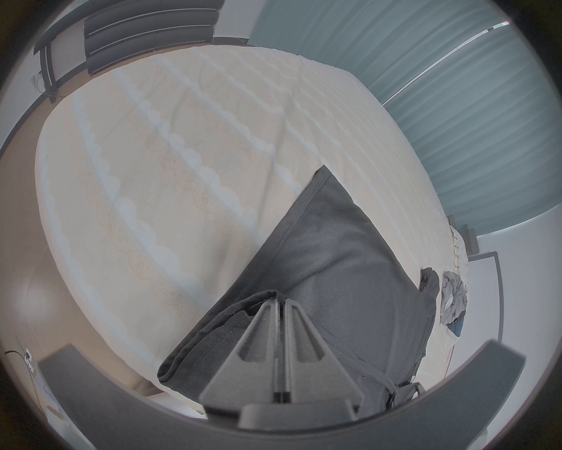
1. Check if the spot at (310, 176) is closer to camera than the spot at (178, 298).
No.
2. Judging by depth only, is the spot at (336, 174) nearer to the viewer than the spot at (202, 304)?
No.
3. Estimate depth: the spot at (273, 172).
Looks like 17.1 centimetres.
4. Who's closer to the camera, the spot at (291, 132) or the spot at (355, 322)?
The spot at (355, 322), I think.
5. Give me the direct distance from the spot at (273, 172) to the spot at (336, 174).
About 11.0 centimetres, straight-line.
